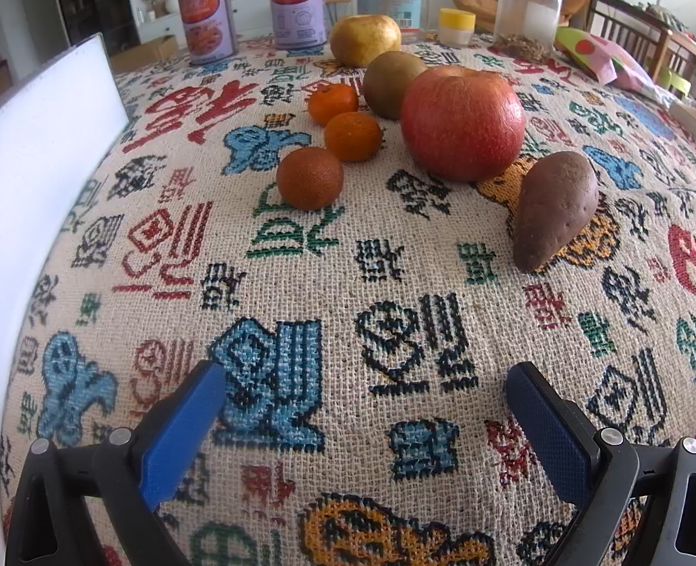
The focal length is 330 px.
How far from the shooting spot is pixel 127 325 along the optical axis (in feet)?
0.414

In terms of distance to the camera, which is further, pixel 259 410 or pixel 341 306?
pixel 341 306

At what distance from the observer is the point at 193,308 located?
13.1 cm

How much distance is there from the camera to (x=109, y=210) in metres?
0.171

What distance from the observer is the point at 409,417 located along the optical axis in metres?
0.104

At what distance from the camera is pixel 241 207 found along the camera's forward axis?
162 millimetres

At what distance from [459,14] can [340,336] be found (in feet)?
1.297

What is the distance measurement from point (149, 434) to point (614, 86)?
573mm

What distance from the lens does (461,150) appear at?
14.1cm

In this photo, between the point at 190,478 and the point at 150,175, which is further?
the point at 150,175

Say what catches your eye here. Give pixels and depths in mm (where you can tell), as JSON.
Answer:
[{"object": "sweet potato", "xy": [556, 208], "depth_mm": 117}, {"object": "white board", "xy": [17, 246]}, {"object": "green-brown pear", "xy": [394, 83], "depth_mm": 180}, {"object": "yellow pear", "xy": [364, 39], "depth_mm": 235}, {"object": "red apple", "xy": [460, 121], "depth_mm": 132}]

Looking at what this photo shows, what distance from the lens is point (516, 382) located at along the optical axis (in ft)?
0.319

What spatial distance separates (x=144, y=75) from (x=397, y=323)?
48.4 centimetres

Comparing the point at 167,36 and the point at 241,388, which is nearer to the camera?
the point at 241,388

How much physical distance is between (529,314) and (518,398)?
0.042 meters

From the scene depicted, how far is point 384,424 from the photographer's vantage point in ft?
0.338

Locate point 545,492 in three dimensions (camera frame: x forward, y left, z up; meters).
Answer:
(0.082, -0.065, -0.072)

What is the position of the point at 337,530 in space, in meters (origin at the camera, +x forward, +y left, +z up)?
(0.084, 0.004, -0.077)
